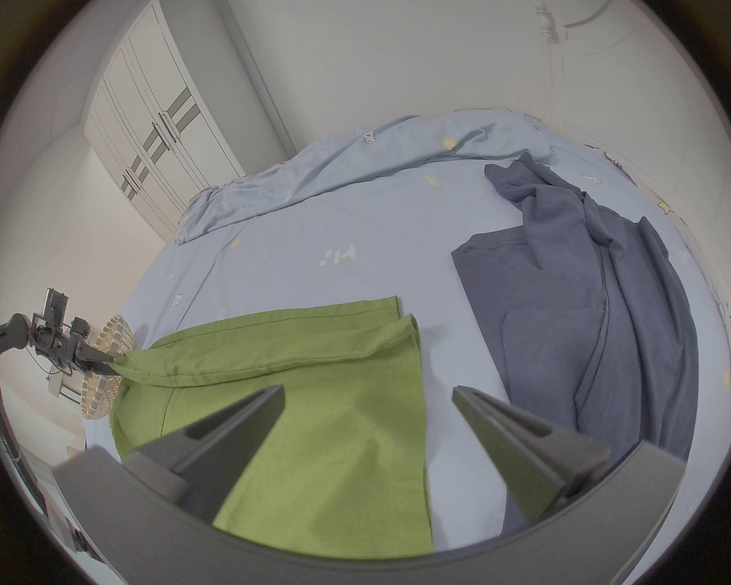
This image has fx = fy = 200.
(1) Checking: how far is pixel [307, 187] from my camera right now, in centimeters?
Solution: Approximately 41.6 cm
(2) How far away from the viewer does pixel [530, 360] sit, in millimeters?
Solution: Approximately 117 mm
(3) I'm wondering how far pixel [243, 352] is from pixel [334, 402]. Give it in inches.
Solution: Approximately 4.7 in
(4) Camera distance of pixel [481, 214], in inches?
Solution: Approximately 9.2 in
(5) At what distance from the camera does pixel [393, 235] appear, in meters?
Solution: Approximately 0.251 m
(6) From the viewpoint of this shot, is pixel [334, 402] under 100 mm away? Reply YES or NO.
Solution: NO
